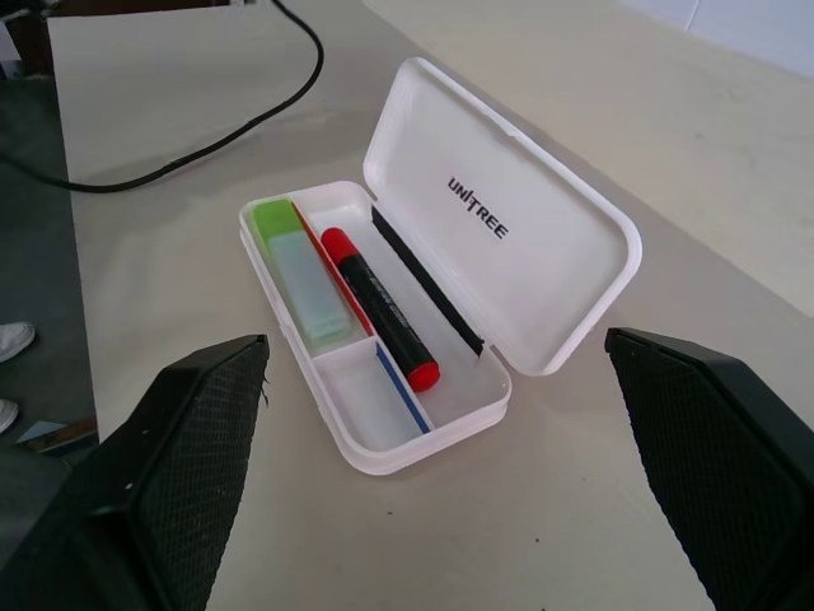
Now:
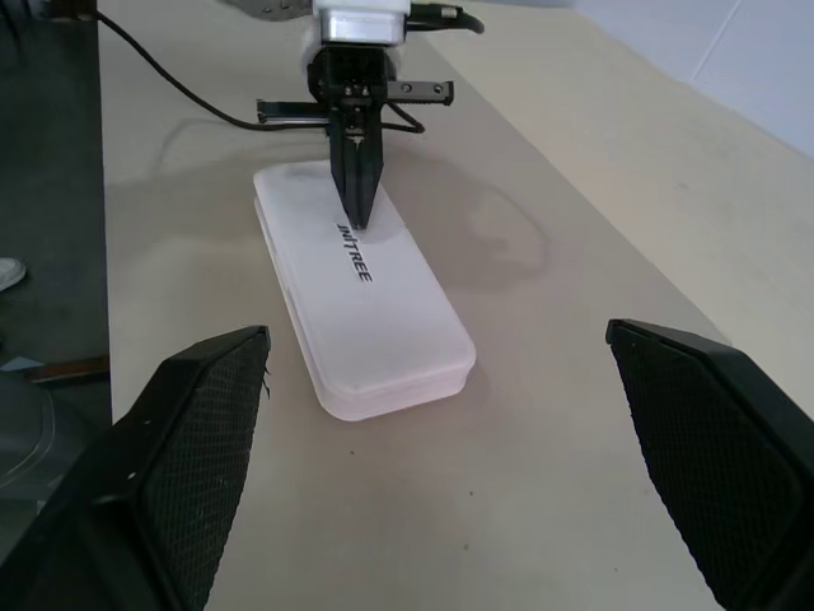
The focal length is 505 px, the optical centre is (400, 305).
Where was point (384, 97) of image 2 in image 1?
moved
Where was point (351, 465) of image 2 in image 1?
[385, 522]
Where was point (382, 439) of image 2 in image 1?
[414, 487]
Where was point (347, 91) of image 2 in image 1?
moved
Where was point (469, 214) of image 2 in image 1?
hidden
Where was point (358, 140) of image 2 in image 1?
moved
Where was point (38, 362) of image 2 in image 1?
[59, 422]
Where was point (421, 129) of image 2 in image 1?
hidden
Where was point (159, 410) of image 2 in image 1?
on the gripper
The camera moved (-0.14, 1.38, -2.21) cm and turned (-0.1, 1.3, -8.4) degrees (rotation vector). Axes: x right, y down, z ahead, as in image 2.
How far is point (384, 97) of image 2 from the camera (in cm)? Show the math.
Same point in image 1: it moved, so can't triangulate
Depth ≈ 27.8 cm
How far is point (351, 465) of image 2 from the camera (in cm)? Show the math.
Same point in image 1: (385, 522)
Lens distortion: small
Corrected for the turn = (385, 522) rotated by (0.1, -1.3, 8.4) degrees = (342, 516)
Shift in y = 516 - 465 = 51 px
Pixels from centre = 516 - 305 = 211 px
Depth = (focal length · move down - pixels from centre · move ahead) / shift = (505 · 1.38 - 211 · (-2.21)) / 51 = (696.9 - (-466.31)) / 51 = 1163.21 / 51 = 22.8 cm
